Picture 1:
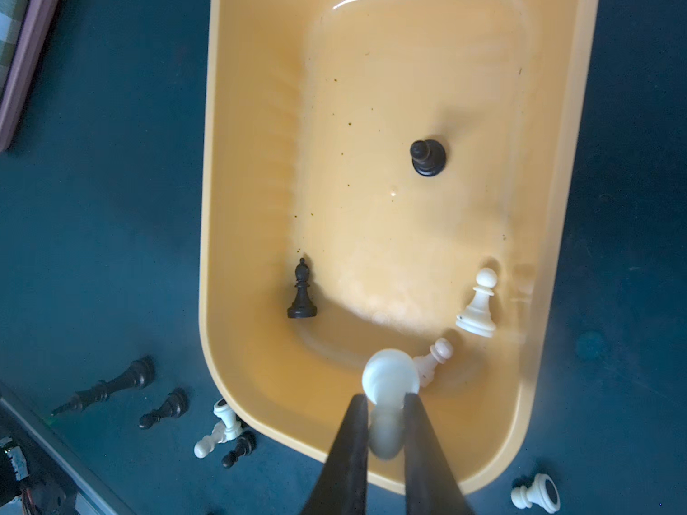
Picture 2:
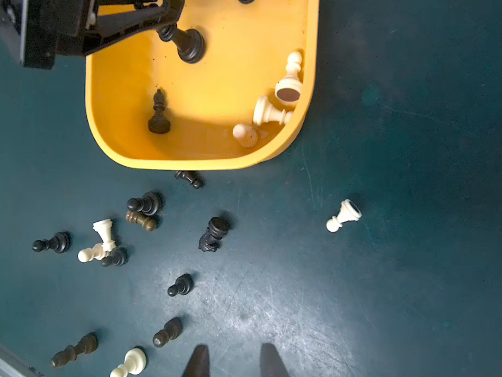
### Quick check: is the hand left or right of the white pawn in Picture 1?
left

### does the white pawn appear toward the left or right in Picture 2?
left

